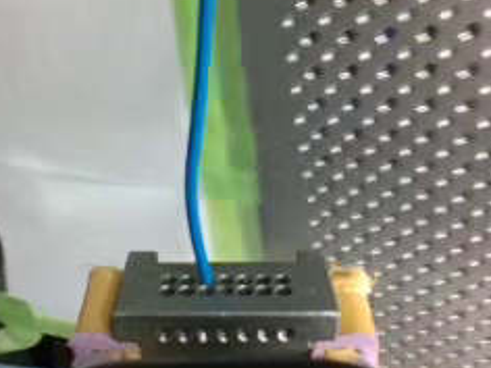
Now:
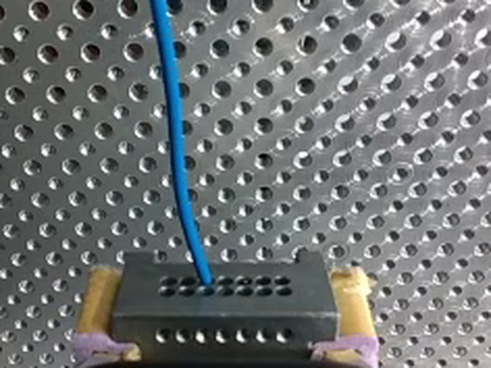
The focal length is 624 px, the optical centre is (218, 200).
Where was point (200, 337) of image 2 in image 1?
moved
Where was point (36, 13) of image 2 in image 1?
out of view
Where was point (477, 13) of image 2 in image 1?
out of view
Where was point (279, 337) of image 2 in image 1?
moved
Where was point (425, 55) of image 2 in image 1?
out of view
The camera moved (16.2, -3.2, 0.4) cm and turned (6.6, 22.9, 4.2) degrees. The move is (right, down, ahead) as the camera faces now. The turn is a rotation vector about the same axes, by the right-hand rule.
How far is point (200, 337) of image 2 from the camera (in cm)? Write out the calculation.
Match in image 1: it moved, so can't triangulate
Estimated depth ≈ 11.6 cm
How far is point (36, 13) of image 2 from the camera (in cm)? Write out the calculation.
Match in image 1: out of view, so can't triangulate
Estimated depth ≈ 28.4 cm
